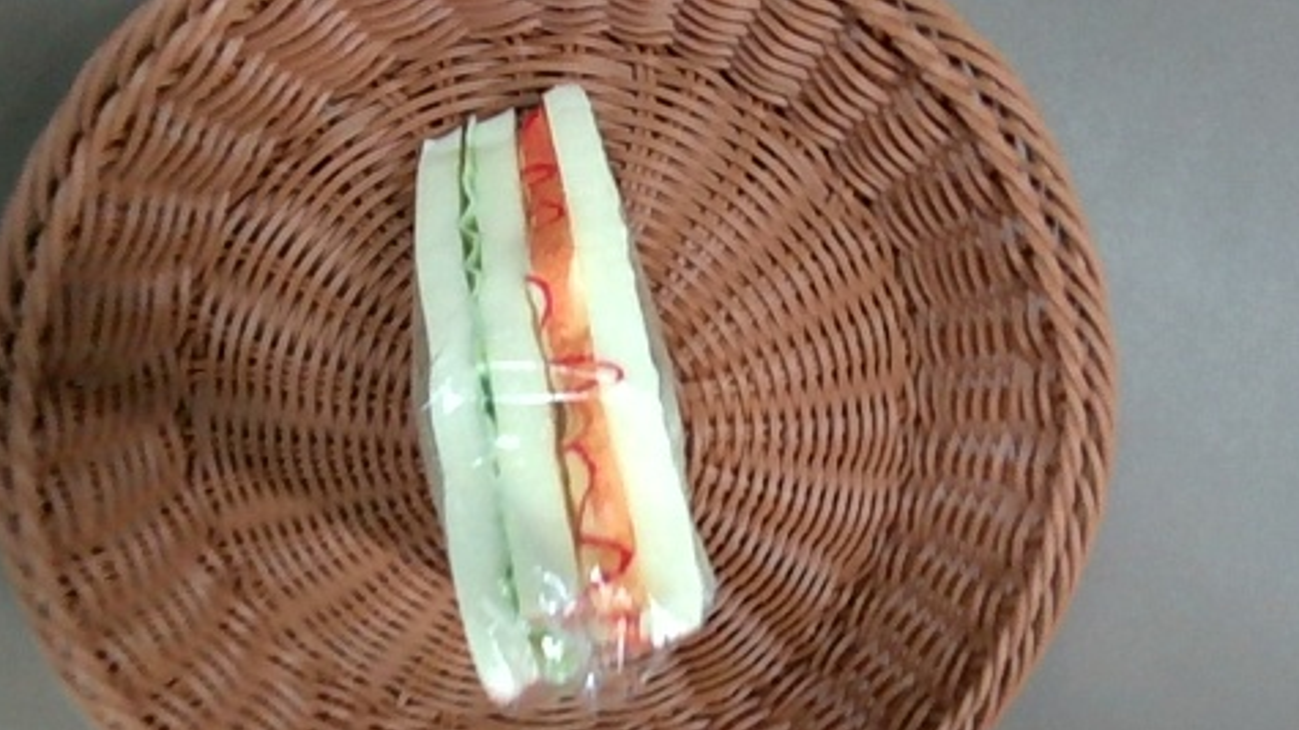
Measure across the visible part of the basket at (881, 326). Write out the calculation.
True span ~ 28.5 cm
Opposite edges: (41, 641), (1046, 138)
Span in the image = sqrt((1046 - 41)**2 + (641 - 138)**2) = 1124 px
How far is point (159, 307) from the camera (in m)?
0.288
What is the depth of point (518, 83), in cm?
28.4
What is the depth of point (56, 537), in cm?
27.4
